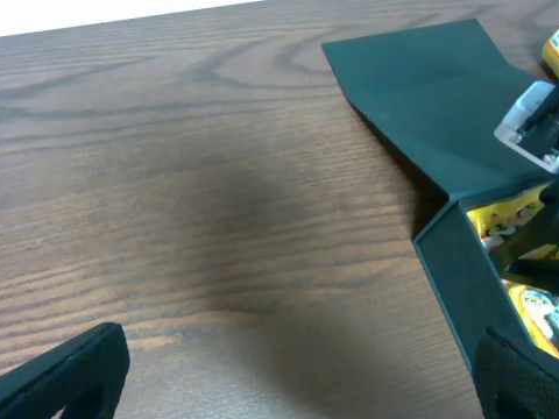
Compare the depth of the surface at [91, 257] and the surface at [120, 373]. Which is farther?
Answer: The surface at [91, 257]
closer one? the surface at [501, 18] / the surface at [356, 349]
Answer: The surface at [356, 349]
In terms of depth, which comes first from the camera: the surface at [509, 232] or the surface at [234, 107]?
Answer: The surface at [509, 232]
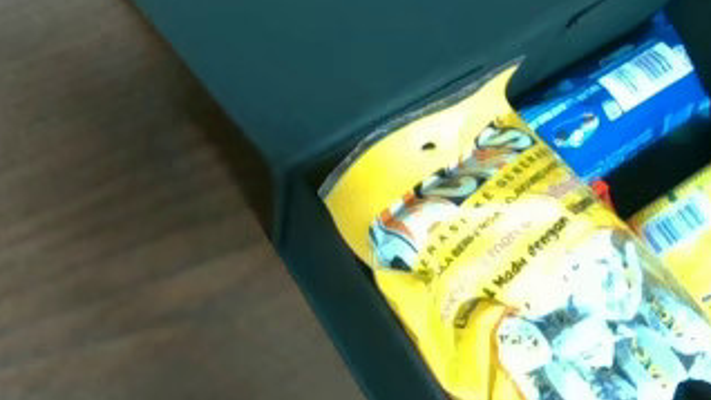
Compare the depth of the surface at [184, 128] and the surface at [338, 1]. Which is farther?
Answer: The surface at [184, 128]
closer one? the surface at [698, 110] / the surface at [486, 222]
Answer: The surface at [486, 222]
